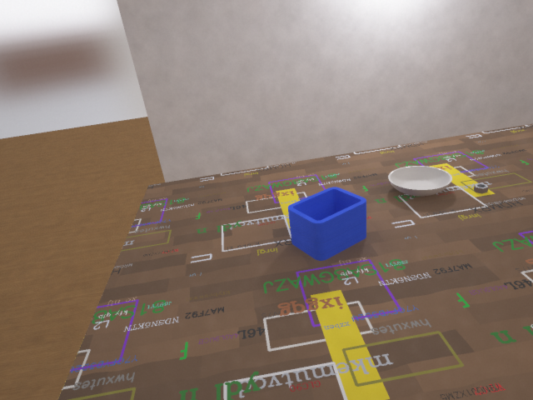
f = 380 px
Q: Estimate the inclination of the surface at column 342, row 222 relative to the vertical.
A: About 0°.
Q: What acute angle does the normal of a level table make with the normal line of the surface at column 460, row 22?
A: About 90°.
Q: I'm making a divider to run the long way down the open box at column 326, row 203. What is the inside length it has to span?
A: About 8.5 centimetres.
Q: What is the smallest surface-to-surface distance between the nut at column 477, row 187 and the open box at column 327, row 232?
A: About 23.4 centimetres.
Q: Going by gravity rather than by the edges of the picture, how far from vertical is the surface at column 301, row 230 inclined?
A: About 0°.
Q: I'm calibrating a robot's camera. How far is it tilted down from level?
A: About 26°.
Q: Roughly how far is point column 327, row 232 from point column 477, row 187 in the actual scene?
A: About 31.9 centimetres.
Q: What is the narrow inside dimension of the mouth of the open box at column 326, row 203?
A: About 6.1 centimetres.
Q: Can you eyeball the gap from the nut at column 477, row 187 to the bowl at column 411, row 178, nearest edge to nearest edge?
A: About 4.1 centimetres.
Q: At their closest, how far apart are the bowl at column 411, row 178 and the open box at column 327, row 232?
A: About 12.3 centimetres.
